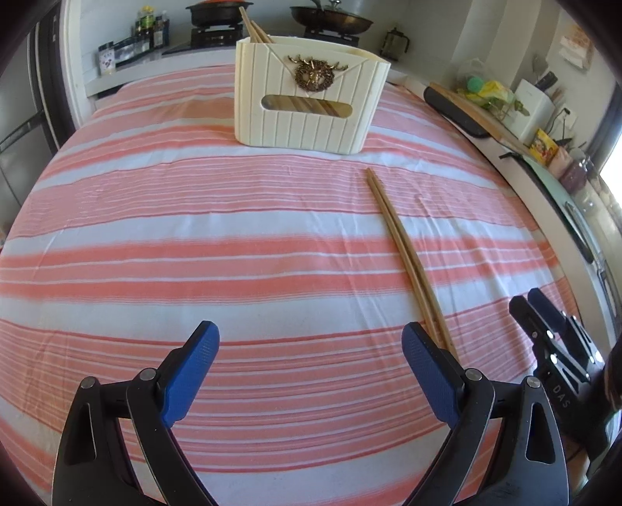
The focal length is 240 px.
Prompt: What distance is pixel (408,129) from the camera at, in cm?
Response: 35.8 cm.

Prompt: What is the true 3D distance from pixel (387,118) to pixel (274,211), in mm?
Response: It's about 317 mm.

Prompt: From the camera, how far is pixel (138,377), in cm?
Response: Depth: 6.2 cm.

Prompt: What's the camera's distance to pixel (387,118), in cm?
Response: Depth: 36.5 cm.

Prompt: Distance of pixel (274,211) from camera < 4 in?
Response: no

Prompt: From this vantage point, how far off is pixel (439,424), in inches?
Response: About 4.7 in.

